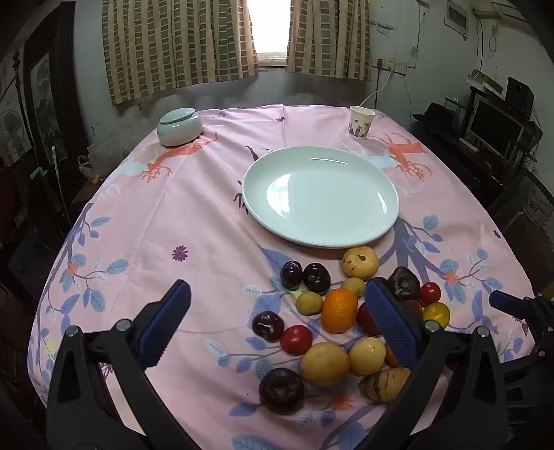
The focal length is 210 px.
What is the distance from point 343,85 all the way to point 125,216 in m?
1.258

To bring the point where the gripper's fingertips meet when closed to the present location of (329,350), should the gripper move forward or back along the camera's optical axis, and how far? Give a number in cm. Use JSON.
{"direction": "forward", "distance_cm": 3.0}

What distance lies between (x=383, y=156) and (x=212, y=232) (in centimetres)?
41.9

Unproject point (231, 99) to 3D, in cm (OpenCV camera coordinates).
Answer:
(-26.0, -70.1, 107.9)

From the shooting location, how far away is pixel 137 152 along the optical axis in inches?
19.56

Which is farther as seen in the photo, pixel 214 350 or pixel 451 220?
pixel 451 220

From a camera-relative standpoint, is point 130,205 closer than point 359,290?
No

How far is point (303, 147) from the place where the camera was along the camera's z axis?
1.368 feet

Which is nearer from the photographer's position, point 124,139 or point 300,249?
point 300,249

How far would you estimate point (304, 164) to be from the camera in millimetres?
406

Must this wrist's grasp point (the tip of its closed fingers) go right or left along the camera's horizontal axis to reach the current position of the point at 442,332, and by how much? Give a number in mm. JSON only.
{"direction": "right", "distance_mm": 63}

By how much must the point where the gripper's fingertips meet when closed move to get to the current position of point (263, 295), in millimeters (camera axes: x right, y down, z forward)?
(-15, 52, 101)

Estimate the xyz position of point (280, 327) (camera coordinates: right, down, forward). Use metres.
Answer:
(0.004, 0.106, 0.190)

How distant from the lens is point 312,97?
3.585 ft

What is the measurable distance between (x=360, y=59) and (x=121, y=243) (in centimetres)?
124.1

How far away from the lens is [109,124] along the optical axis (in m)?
1.020

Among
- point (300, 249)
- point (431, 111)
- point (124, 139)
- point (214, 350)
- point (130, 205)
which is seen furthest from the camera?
point (124, 139)

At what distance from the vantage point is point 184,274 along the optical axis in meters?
0.251

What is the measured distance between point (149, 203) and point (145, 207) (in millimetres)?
13

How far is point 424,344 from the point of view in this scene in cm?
5.4

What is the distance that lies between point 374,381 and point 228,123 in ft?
2.261

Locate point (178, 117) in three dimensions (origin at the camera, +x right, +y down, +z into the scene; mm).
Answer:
(-269, -281, 489)

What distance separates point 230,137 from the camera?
0.526 m

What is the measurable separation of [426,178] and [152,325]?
1.699ft

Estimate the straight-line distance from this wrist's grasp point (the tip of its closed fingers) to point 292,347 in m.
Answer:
0.093

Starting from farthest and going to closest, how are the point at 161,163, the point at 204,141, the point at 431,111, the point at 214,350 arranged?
1. the point at 431,111
2. the point at 204,141
3. the point at 161,163
4. the point at 214,350

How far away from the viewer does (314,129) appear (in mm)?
563
